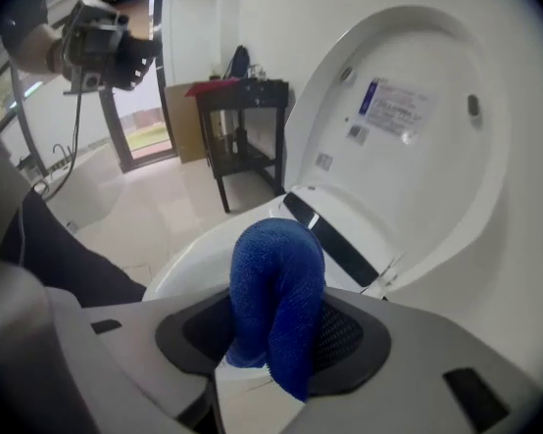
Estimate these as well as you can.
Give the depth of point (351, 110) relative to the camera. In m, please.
0.270 m.
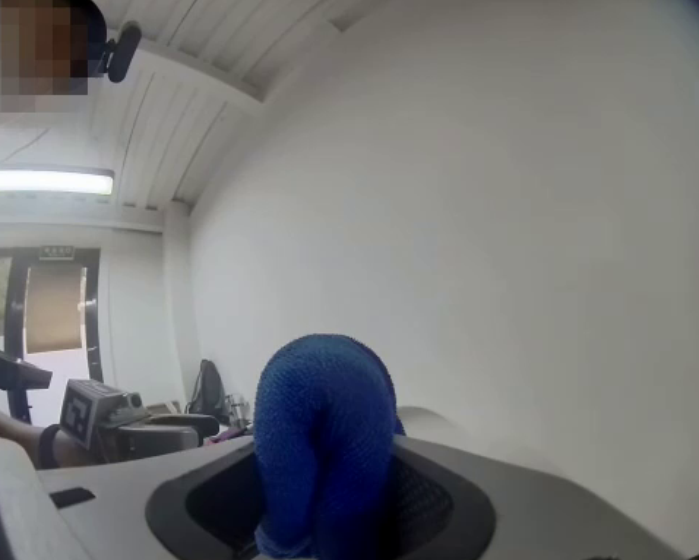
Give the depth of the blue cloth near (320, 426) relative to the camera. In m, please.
0.063 m.
